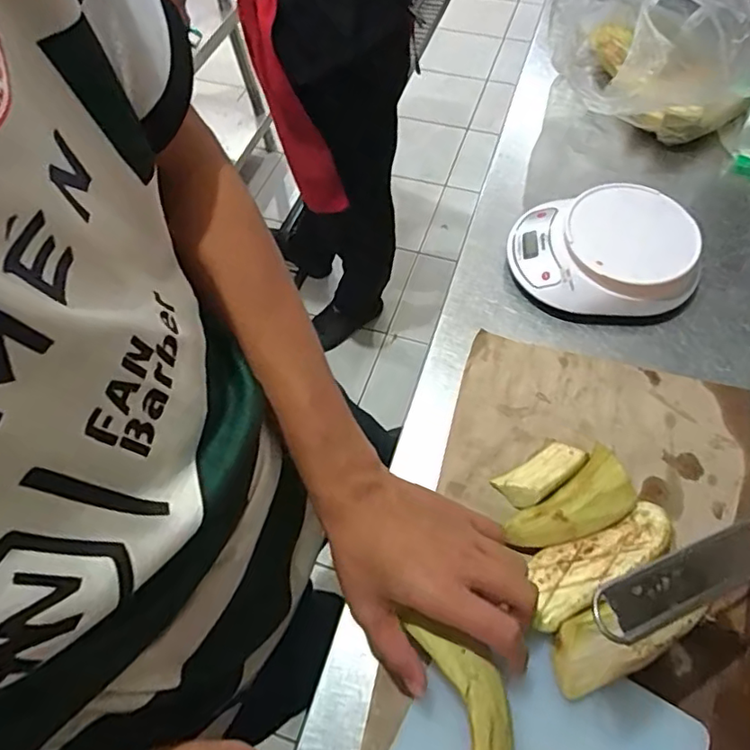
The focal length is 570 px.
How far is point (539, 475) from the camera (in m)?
0.479
